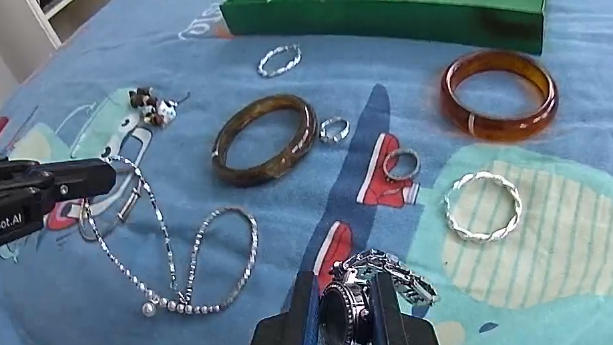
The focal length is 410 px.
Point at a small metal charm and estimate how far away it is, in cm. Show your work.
Pixel: (284, 49)
Opposite edges: (258, 71), (300, 50)
Apparent size = sqrt((300 - 258)^2 + (71 - 50)^2) = 47 px
Real size ≈ 4.0 cm
Distance = focal length * real size / apparent size = 410 * 4.0 / 47 = 34.9 cm
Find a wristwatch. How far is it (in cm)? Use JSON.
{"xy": [346, 333], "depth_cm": 10.7}
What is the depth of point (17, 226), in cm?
12.3
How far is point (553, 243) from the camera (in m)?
0.176
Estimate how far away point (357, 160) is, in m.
0.240
